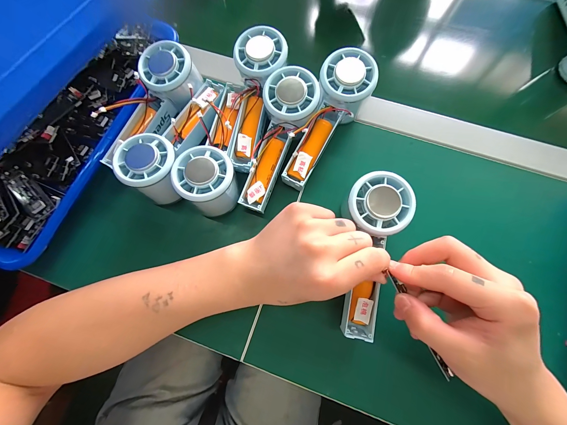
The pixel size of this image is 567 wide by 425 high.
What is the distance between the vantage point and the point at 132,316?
0.692 ft

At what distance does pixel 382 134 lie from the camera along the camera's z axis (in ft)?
1.04

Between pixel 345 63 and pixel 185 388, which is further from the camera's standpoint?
pixel 185 388

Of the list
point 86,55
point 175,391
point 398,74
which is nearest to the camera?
point 86,55

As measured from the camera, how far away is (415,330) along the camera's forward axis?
0.18 metres

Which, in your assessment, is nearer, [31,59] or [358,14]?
[31,59]

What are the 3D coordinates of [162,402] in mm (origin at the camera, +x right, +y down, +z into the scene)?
(-181, 285, 364)

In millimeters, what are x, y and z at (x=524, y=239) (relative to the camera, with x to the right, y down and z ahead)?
(289, 32, 292)

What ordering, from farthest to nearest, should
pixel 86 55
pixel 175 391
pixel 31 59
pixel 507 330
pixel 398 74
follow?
pixel 398 74 > pixel 175 391 > pixel 86 55 > pixel 31 59 > pixel 507 330

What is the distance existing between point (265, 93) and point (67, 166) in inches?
9.33

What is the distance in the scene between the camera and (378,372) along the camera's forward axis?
23.5 centimetres

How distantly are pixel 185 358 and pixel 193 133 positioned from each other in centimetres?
35.8

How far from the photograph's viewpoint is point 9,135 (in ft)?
0.67

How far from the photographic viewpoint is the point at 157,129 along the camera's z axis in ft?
0.92

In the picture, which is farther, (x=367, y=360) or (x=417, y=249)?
(x=367, y=360)

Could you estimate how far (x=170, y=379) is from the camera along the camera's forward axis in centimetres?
38.2

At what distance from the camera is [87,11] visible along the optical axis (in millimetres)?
231

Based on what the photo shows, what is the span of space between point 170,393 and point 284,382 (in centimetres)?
17.6

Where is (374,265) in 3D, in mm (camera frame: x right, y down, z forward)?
(67, 39, 180)

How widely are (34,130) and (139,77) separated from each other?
0.443 ft

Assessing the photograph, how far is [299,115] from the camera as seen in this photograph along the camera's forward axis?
0.25 m

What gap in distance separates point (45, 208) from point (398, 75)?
1184mm

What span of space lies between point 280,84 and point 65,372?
337 millimetres
